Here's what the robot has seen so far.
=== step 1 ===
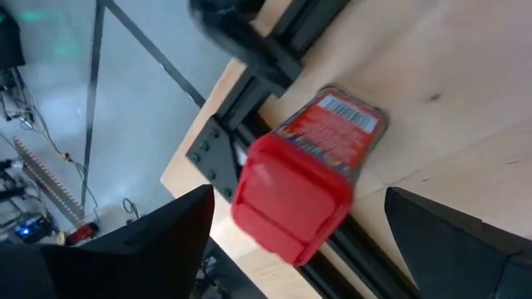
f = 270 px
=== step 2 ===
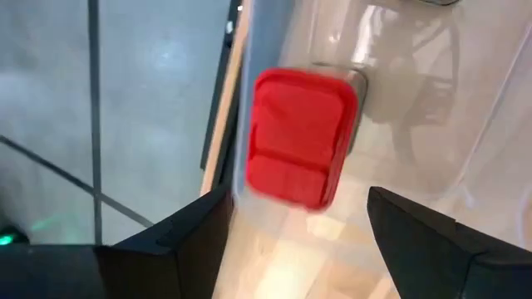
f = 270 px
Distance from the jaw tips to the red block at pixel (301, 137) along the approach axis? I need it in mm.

Around 14 mm.

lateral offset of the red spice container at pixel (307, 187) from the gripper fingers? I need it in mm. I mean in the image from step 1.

Right: 5 mm.

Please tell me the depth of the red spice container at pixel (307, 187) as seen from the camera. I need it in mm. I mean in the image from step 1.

Around 102 mm.

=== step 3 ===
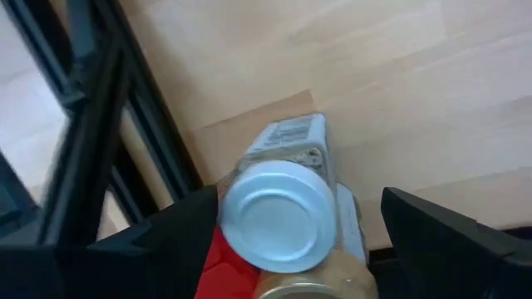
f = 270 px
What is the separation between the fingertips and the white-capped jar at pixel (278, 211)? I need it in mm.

Around 9 mm.

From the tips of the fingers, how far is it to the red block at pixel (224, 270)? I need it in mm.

Around 70 mm.

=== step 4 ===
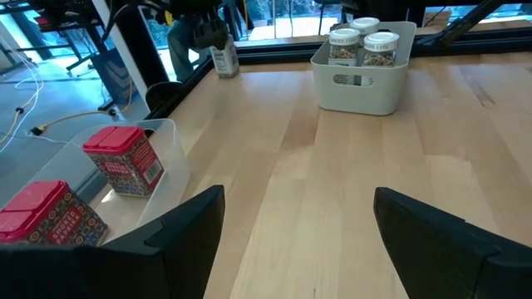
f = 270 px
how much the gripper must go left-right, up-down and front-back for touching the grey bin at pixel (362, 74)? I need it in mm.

Right: 120 mm, up: 30 mm, forward: 291 mm.

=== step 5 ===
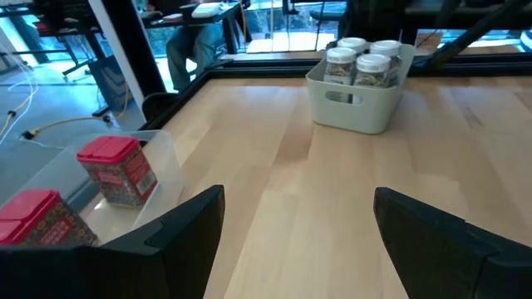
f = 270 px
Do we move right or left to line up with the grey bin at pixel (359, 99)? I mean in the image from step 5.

Right.

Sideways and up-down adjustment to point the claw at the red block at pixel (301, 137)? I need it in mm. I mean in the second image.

Right: 4 mm, up: 22 mm.

